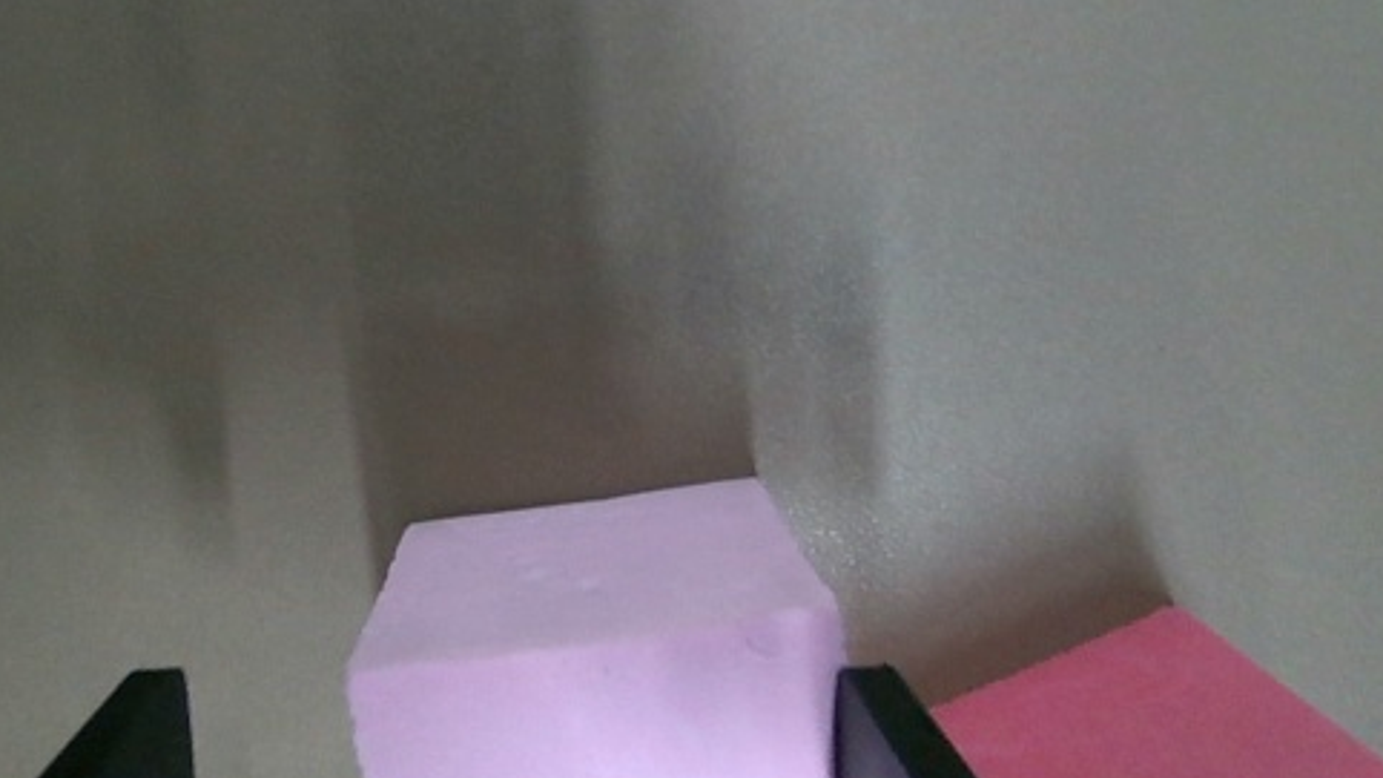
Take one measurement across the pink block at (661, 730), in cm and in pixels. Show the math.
Physical span ≈ 5.7 cm
Opposite edges: (359, 756), (831, 716)
Span in pixels = sqrt((831 - 359)^2 + (756 - 716)^2) = 474 px
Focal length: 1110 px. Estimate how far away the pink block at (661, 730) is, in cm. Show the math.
Distance from the camera = focal length * physical span / span in pixels = 1110 * 5.7 / 474 = 13.3 cm
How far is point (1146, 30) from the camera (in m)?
0.186
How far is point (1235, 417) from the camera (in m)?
0.193
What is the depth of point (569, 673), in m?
0.132
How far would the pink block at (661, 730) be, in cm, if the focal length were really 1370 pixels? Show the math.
Distance from the camera = focal length * physical span / span in pixels = 1370 * 5.7 / 474 = 16.5 cm
